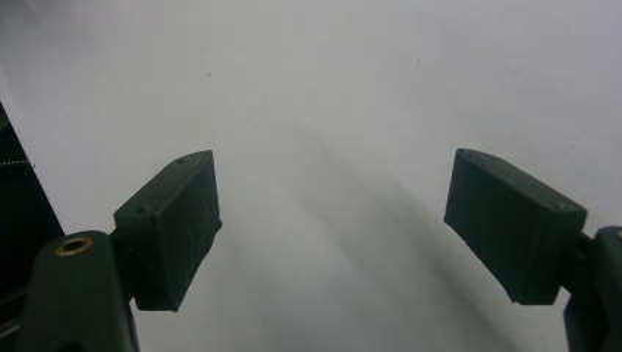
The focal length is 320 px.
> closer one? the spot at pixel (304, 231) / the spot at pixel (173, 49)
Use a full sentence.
Of the spot at pixel (304, 231) and the spot at pixel (173, 49), the camera is closer to the spot at pixel (304, 231).
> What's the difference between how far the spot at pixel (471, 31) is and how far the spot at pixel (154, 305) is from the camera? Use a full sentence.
From the camera, the spot at pixel (471, 31) is more distant than the spot at pixel (154, 305) by 0.076 m.
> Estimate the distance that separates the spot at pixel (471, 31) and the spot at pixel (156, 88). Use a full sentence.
distance from the spot at pixel (471, 31) to the spot at pixel (156, 88) is roughly 0.172 m
